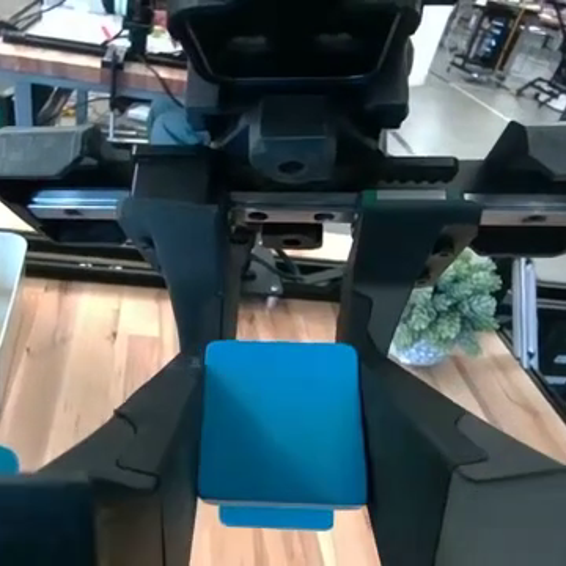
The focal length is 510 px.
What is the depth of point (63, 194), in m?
0.17
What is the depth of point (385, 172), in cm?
16.1
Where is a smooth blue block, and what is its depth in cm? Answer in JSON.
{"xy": [283, 453], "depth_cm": 8.8}
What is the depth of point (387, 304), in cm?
15.5
